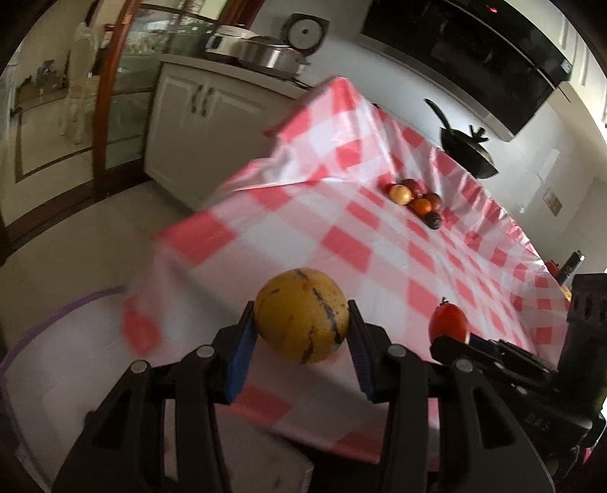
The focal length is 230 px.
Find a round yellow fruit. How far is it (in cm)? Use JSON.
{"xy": [300, 310], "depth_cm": 9.1}
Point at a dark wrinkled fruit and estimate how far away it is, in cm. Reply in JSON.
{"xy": [433, 220], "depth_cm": 48.3}
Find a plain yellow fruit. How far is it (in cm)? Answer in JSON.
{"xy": [401, 195], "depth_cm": 46.7}
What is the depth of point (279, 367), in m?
0.141
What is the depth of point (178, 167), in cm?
97.4
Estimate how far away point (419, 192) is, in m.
0.529
